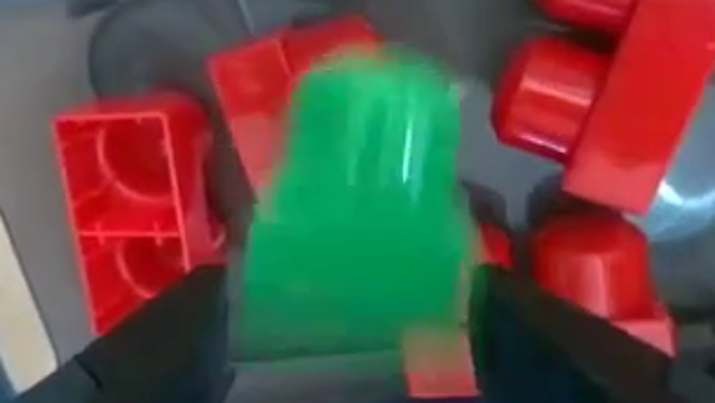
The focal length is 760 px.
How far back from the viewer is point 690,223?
212mm

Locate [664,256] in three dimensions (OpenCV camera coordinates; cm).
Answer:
(8.2, 1.5, 21.6)

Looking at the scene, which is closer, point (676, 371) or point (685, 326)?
point (676, 371)

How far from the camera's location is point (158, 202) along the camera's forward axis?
0.198 meters

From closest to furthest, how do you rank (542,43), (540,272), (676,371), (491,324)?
(676,371), (491,324), (542,43), (540,272)

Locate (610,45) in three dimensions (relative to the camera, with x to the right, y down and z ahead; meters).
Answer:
(0.057, -0.036, 0.179)

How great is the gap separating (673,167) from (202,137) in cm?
12.3

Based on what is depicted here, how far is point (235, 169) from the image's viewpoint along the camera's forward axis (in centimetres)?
20.7

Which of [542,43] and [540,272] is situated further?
[540,272]

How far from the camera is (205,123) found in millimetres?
200

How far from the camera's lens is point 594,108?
0.170 meters

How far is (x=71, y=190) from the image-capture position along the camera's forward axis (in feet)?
0.632

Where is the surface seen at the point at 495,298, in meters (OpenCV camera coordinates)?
(0.017, 0.012, 0.098)

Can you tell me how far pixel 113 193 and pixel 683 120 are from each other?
138mm

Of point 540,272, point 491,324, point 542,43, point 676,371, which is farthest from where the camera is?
point 540,272

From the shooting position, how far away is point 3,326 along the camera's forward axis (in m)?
0.192

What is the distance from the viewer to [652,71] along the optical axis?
165 mm

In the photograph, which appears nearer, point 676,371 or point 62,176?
point 676,371

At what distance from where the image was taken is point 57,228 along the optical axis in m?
0.209

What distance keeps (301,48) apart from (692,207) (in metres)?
0.111

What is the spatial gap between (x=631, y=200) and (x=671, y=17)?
4.0cm

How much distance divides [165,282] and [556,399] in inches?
5.83

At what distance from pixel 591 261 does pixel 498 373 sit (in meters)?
0.102
